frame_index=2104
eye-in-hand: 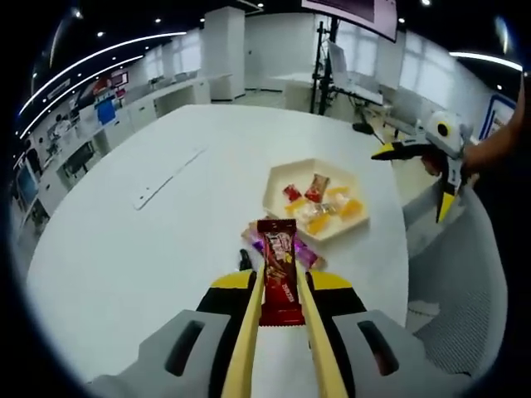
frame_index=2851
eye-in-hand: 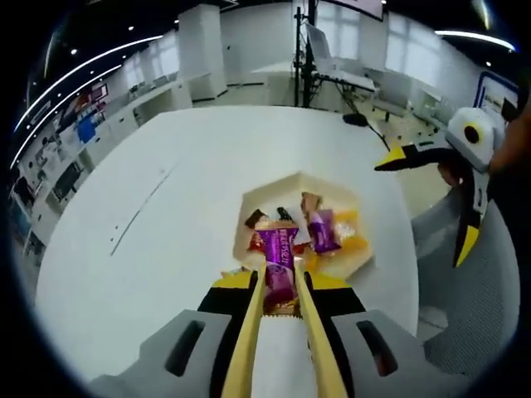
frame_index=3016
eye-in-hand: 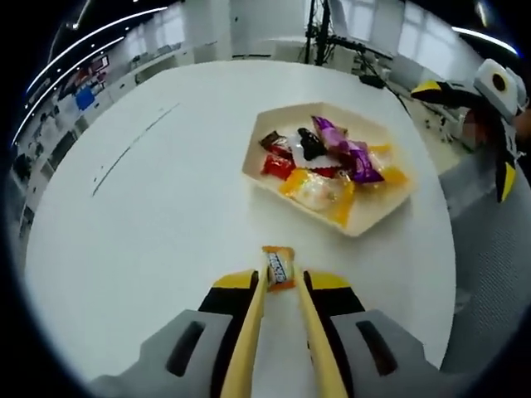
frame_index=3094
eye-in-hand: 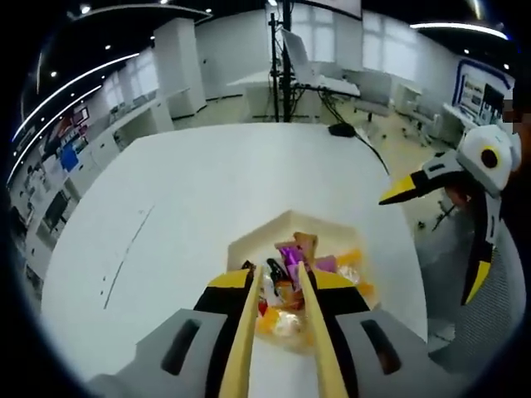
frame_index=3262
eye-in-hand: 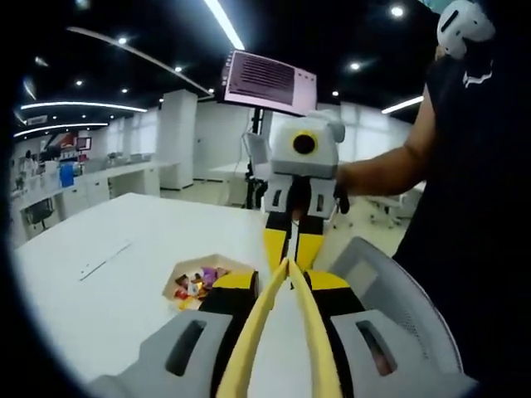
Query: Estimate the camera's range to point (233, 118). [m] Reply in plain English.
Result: Roughly 4.35m.
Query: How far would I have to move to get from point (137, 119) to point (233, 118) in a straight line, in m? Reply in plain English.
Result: It's about 3.37m.
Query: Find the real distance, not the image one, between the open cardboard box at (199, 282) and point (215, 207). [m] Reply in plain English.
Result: About 0.60m.
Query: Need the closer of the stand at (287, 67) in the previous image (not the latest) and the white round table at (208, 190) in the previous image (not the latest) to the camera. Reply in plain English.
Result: The white round table is nearer the lens.
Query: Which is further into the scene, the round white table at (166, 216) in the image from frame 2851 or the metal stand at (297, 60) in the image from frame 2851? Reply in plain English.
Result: Probably the metal stand.
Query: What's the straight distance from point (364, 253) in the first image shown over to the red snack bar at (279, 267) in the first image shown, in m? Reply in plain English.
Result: Straight line: 0.21m.
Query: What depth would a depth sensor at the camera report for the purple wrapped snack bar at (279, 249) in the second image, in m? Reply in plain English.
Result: Somewhere near 0.14m.
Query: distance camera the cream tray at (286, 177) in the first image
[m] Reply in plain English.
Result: Approximately 0.39m.
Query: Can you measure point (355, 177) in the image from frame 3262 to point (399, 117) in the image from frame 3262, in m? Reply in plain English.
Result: Around 5.66m.
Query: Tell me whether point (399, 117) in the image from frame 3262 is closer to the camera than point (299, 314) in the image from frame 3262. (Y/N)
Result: N
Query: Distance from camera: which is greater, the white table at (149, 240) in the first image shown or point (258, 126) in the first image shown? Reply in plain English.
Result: Point (258, 126) in the first image shown is further away.
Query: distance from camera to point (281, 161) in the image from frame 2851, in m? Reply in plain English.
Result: 0.41m or so.
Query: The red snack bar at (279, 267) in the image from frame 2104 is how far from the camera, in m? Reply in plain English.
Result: About 0.12m.
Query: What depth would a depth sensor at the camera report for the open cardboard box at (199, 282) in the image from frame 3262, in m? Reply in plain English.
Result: Depth: 0.30m.
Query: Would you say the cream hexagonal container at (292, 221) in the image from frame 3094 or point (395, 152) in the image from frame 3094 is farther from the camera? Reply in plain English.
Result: I think point (395, 152) in the image from frame 3094.
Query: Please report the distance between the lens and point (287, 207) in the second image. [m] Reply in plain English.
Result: That's 0.31m.
